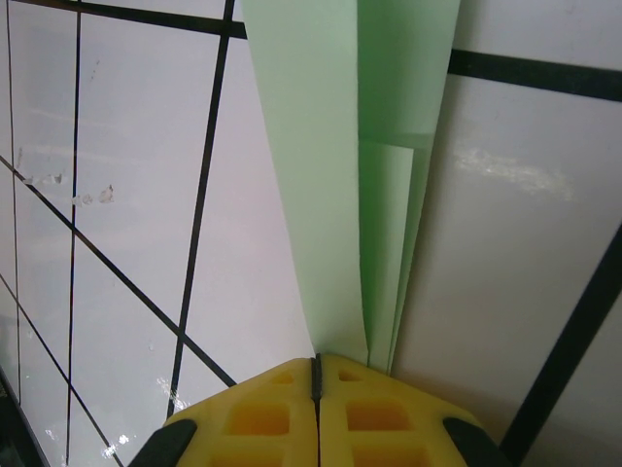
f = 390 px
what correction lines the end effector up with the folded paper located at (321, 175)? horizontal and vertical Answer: 0.000 m right and 0.048 m up
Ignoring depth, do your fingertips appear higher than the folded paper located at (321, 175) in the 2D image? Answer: no
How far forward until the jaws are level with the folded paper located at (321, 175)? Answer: 0.010 m
